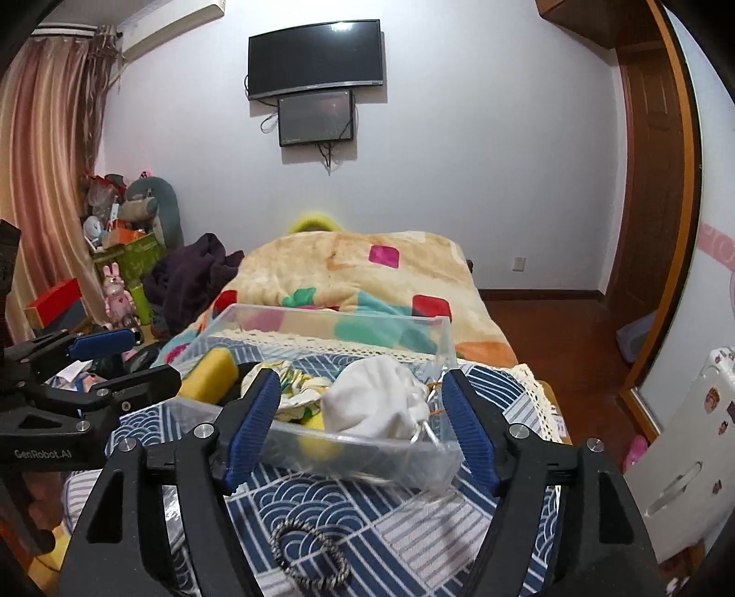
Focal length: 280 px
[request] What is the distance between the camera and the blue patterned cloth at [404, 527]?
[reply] 6.4 inches.
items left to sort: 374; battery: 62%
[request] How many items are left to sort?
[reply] 374 items
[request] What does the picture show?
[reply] It shows a bedroom seen from behind black gripper jaws, with a clear box of cloths on a table in front of a bed.
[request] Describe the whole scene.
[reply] A clear plastic box holding cloths and a yellow item sits on a blue patterned tablecloth, with black gripper parts in the foreground. Behind it is a bed with a colourful blanket, and two screens hang on the white wall. There are curtains and piled belongings on the left, and a brown door on the right.
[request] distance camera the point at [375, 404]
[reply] 7.3 inches.
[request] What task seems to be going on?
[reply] The grippers seem to be set up to handle or sort the items in the plastic box.
